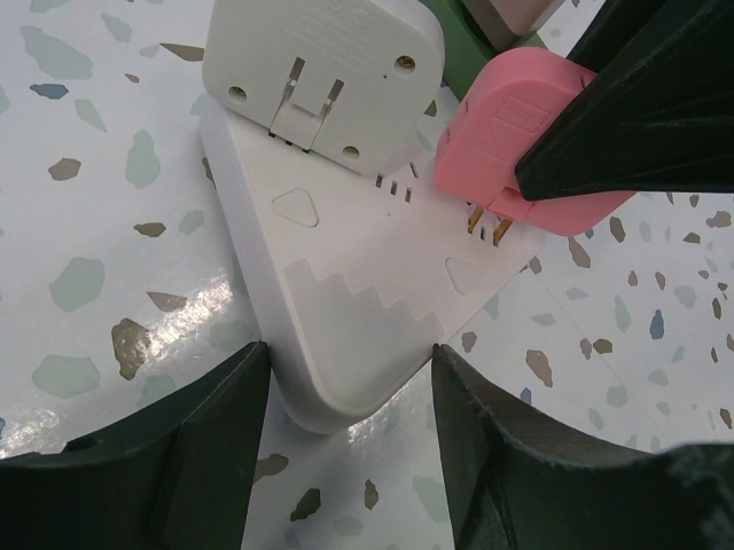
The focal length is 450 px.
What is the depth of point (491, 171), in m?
0.150
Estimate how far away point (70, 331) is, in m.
0.147
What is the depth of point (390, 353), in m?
0.140
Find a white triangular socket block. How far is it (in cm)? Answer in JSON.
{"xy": [365, 269], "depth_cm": 14.9}
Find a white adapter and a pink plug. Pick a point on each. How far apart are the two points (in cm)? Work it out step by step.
White adapter: at (337, 75), depth ≈ 13.0 cm
Pink plug: at (523, 88), depth ≈ 12.4 cm
Difference in the image plane ≈ 5.3 cm
Depth difference = 13.0 − 12.4 = 0.6 cm
Straight-line distance = √(difference in the image plane² + depth difference²) = √(5.3² + 0.6²) = 5.3 cm
